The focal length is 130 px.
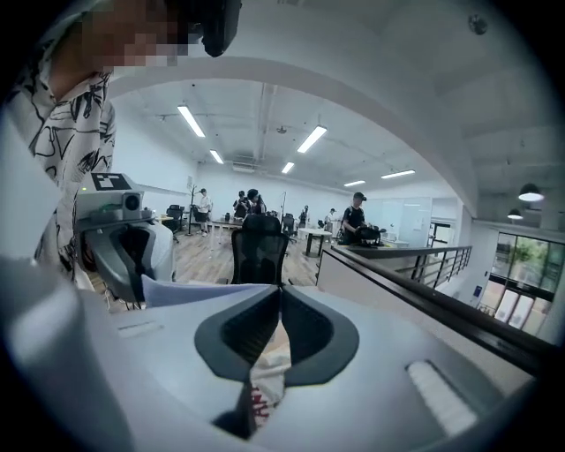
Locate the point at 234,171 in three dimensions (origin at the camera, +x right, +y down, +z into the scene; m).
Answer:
(-2.019, -2.066, 5.243)

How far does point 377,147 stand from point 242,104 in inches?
147.70

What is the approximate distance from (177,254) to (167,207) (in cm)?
252.0

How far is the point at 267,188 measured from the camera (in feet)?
17.430

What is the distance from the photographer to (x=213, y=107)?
2288 mm

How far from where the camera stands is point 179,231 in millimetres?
4099

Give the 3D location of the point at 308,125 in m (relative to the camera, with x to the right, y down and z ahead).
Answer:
(0.663, -2.447, 2.987)

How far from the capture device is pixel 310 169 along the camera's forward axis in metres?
5.482

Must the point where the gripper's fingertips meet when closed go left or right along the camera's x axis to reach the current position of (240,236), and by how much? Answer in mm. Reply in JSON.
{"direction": "left", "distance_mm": 369}

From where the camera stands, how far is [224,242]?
12.872 feet

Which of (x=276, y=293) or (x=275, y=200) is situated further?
(x=275, y=200)

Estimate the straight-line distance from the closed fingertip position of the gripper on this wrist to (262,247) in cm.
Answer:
112.7

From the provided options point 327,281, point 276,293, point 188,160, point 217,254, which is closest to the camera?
point 276,293

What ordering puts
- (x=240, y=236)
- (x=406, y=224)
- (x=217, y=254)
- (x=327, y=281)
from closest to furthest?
(x=327, y=281), (x=240, y=236), (x=217, y=254), (x=406, y=224)

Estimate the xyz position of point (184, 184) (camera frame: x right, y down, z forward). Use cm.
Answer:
(-395.6, -146.3, 463.2)

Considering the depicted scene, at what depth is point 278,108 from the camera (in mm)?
2485

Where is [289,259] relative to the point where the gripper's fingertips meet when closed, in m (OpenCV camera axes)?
(0.165, 0.904, 3.104)

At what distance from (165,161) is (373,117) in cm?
527.0

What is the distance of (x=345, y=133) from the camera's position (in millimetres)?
2976

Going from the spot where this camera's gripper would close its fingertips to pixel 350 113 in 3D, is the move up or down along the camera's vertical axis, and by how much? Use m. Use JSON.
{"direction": "up", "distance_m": 2.376}

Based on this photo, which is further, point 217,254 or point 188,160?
point 188,160

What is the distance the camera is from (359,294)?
0.493m

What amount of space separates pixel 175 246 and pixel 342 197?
6.280 metres

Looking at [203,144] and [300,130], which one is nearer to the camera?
[300,130]

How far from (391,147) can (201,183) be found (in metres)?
6.859

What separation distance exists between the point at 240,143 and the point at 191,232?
142.97 inches

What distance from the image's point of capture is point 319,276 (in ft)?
2.782
